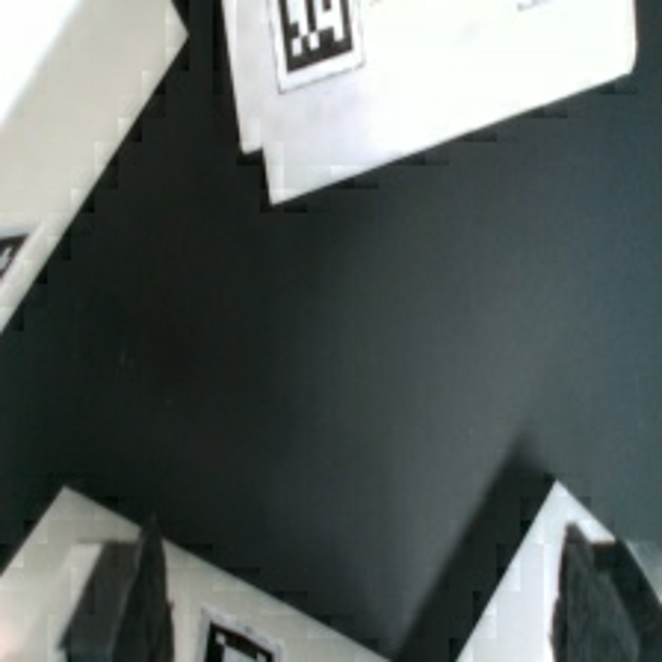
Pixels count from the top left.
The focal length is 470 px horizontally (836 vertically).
(1) Depth to the spot at pixel (96, 246), please. Use millimeters. Just the number.
Solution: 144
(2) Determine whether the spot at pixel (364, 258) is located at a distance greater than 400 millimetres from the camera.
Solution: Nope
(3) how far between the spot at pixel (364, 258) and the spot at pixel (81, 471)
Use millimeters. Just the number.
Solution: 99
(4) Depth to the spot at pixel (282, 243), please. Use millimeters. Just the number.
Solution: 151
